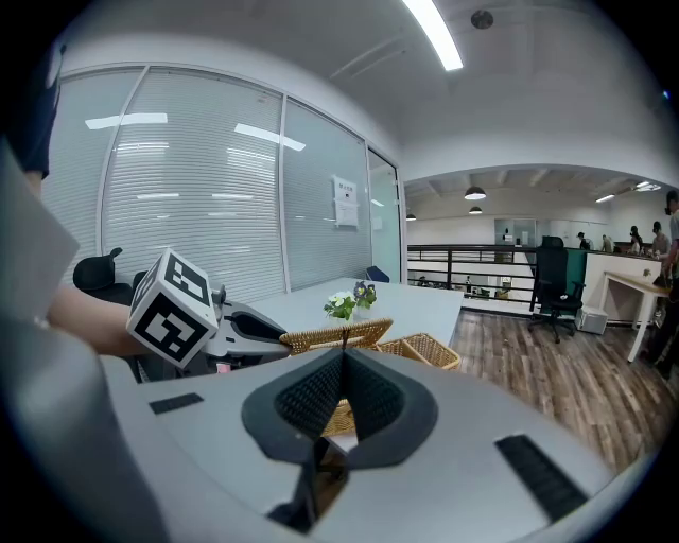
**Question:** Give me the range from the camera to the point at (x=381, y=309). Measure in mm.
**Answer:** 730 millimetres.

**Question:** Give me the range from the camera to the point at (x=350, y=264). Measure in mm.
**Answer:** 1601 millimetres.

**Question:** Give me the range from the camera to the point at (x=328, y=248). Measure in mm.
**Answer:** 1386 millimetres.

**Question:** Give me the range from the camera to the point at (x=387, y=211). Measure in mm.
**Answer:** 2215 millimetres.

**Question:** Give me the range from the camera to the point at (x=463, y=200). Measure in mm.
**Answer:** 3503 millimetres.

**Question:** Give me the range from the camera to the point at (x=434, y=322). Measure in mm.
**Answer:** 552 millimetres.

